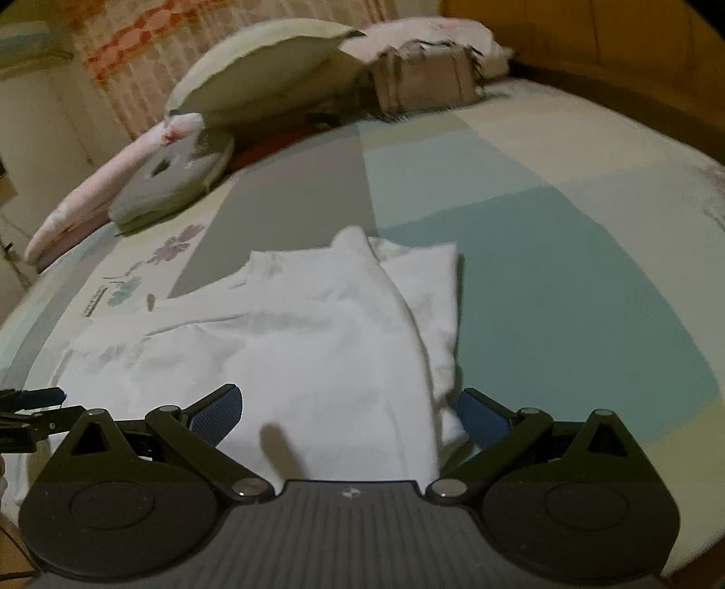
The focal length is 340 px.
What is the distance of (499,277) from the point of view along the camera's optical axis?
21.2 cm

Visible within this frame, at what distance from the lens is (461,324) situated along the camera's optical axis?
0.650ft

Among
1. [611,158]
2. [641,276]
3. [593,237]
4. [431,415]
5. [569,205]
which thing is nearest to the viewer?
[431,415]

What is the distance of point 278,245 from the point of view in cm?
34.6

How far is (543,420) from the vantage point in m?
0.083

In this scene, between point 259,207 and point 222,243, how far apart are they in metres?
0.084

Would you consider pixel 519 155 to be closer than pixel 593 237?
No

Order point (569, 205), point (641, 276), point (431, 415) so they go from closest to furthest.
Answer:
point (431, 415) → point (641, 276) → point (569, 205)

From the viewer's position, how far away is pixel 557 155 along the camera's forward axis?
0.315 meters

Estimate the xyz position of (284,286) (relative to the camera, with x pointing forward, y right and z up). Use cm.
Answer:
(26.6, -5.3, 2.0)

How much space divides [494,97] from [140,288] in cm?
75.4

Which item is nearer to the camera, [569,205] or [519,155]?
[569,205]

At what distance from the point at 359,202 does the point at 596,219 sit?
0.800 feet

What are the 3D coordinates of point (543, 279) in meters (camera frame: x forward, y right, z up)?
(0.197, 0.127, 0.021)

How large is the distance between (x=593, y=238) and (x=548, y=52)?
28.90 inches

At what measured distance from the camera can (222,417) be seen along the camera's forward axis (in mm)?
116

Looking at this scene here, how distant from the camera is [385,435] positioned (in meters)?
0.153

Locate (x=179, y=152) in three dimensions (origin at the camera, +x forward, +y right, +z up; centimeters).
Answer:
(68.3, -42.1, 39.0)

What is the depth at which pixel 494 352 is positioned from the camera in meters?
0.175

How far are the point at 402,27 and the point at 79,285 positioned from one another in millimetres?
1012

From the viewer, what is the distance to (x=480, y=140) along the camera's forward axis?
402 millimetres

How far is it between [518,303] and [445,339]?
0.055m
